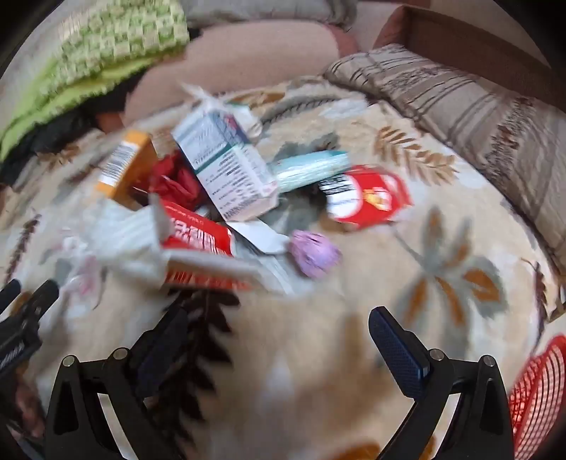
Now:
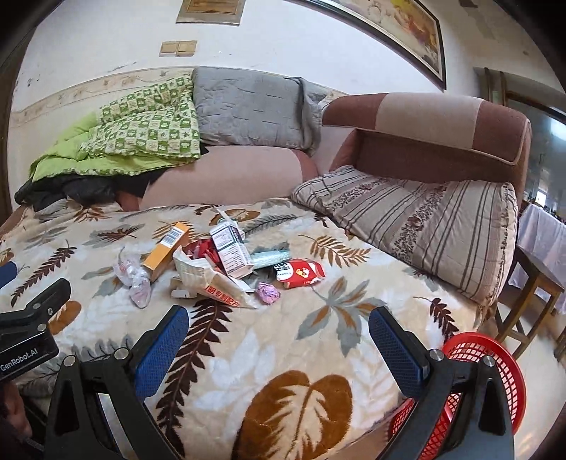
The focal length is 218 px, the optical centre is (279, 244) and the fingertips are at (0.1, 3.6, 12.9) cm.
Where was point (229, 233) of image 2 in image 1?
[213, 129]
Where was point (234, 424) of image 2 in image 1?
out of view
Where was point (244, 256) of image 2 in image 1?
[258, 174]
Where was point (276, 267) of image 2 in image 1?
[323, 187]
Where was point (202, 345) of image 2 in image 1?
[185, 398]
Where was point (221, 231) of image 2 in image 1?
[195, 128]
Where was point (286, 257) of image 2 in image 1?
[344, 165]
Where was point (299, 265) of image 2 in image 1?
[366, 181]
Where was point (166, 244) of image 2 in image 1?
[107, 179]
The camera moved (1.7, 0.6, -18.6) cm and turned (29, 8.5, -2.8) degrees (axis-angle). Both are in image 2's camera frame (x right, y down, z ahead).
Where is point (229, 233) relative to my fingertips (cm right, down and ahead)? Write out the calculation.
Match in image 1: (213, 129)
Lens distortion: large, but it has little effect on this depth
Corrected for the turn = (213, 129) rotated by (-29, -8.5, 2.8) degrees = (189, 243)
Disparity in x = 189 - 229 = -40 px
Pixels from centre = 189 - 279 = -90 px
Depth = (focal length * move right - pixels from centre * move ahead) / disparity = (218 * 1.7 - (-90) * (-18.6)) / (-40) = (370.6 - 1674) / (-40) = -1303.4 / (-40) = 32.6 cm
Right of the camera ≈ -7.7 cm
Down from the camera ≈ -1.6 cm
From the fingertips = (right, down, depth) - fingertips = (-7.7, -1.6, 32.6) - (0.1, 3.6, 12.9) = (-7.8, -5.2, 19.7) cm
Would closing now pinch that exact spot? no
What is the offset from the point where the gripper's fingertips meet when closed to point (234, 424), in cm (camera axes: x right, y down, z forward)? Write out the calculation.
Match in image 1: out of view, so can't triangulate
Depth ≈ 14.5 cm
Right of the camera ≈ -4.2 cm
Down from the camera ≈ 16.6 cm
From the fingertips = (right, down, depth) - fingertips = (-4.2, 16.6, 14.5) - (0.1, 3.6, 12.9) = (-4.3, 13.0, 1.6) cm
Would closing now pinch that exact spot? no
